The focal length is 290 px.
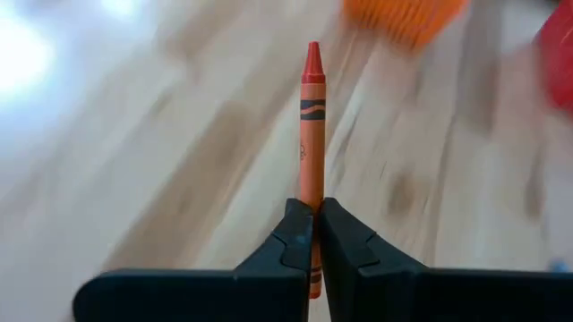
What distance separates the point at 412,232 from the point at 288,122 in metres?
0.122

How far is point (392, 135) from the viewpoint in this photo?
243 mm

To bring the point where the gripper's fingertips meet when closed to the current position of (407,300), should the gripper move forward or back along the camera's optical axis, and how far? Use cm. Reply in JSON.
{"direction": "back", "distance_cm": 6.8}

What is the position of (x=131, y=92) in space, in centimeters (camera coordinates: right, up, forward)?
(-11.9, 5.4, 21.8)

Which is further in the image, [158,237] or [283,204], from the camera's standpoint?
[283,204]

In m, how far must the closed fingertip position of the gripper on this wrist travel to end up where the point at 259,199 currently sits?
0.093

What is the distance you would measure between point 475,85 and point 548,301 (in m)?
0.315

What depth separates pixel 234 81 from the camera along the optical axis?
9.43 inches

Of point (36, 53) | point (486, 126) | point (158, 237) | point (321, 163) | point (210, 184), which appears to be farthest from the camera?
point (486, 126)

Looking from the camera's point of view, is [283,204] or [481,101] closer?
[283,204]

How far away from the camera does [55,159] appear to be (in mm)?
185

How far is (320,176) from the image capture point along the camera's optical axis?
99 millimetres

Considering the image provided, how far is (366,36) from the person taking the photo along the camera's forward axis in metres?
0.296

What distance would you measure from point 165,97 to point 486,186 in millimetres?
266

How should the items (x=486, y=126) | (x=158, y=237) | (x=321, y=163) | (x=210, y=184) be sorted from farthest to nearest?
1. (x=486, y=126)
2. (x=210, y=184)
3. (x=158, y=237)
4. (x=321, y=163)

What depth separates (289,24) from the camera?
0.284 meters

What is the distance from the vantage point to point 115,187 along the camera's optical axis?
184mm

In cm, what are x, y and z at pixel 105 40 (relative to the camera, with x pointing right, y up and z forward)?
(-15.1, 10.1, 23.6)

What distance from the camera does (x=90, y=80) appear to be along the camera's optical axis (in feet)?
0.711

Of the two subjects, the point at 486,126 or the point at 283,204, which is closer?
the point at 283,204

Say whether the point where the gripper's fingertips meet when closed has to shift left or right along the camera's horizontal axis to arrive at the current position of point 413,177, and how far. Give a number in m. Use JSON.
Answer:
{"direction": "right", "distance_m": 0.088}

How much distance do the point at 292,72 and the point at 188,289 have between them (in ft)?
0.791

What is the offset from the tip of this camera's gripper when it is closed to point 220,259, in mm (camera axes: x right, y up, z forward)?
(-51, -39, 66)

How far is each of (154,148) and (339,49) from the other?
0.192 meters

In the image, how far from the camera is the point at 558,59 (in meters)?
0.295

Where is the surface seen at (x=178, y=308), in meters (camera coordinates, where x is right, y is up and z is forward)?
(-0.013, -0.018, 0.035)

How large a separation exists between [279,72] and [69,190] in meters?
0.177
